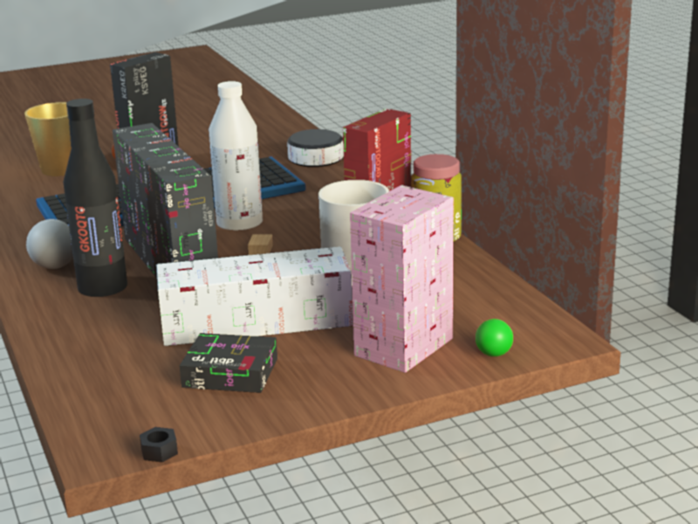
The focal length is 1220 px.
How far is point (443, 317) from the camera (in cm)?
130.6
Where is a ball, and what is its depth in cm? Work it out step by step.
Pixel: (494, 337)
Endpoints: (480, 324), (507, 351)
Size in pixels = √((507 - 480)² + (351 - 324)²) = 38 px
Real size ≈ 3.9 cm
Depth = focal length · real size / size in pixels = 1220 · 3.9 / 38 = 125.2 cm
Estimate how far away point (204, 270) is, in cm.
135.2
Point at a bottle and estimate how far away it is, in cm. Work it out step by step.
Pixel: (92, 208)
Endpoints: (78, 98), (104, 296)
Size in pixels = √((104 - 78)² + (296 - 98)²) = 200 px
Real size ≈ 23.6 cm
Depth = focal length · real size / size in pixels = 1220 · 23.6 / 200 = 144.0 cm
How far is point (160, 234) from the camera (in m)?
1.438
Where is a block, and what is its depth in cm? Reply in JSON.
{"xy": [260, 244], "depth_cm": 154.6}
